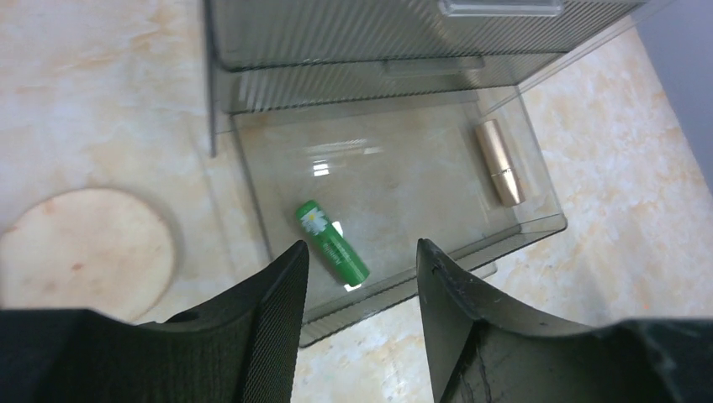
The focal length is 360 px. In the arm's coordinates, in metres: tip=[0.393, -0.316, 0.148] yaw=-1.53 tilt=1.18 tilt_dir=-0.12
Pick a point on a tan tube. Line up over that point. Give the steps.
Tan tube: pixel (496, 154)
Where the gripper would land: (299, 272)
Gap right in the picture: about 0.171 m
Gap up in the picture: about 0.109 m
Picture right, in the arm's axes = (cos(yaw), sin(yaw)) = (cos(-1.53), sin(-1.53)) = (0.041, -0.999)
Picture up, in the arm's axes = (-sin(yaw), cos(yaw)) = (0.999, 0.041)
Move = gap right * picture right + gap up * picture up = 0.171 * (0.041, -0.999) + 0.109 * (0.999, 0.041) = (0.116, -0.166) m
New position = tip + move = (0.393, -0.316) + (0.116, -0.166) = (0.509, -0.482) m
Length of the move = sqrt(0.116^2 + (-0.166)^2) = 0.203 m
Lined up already (within 0.02 m)? 0.203 >= 0.02, so no
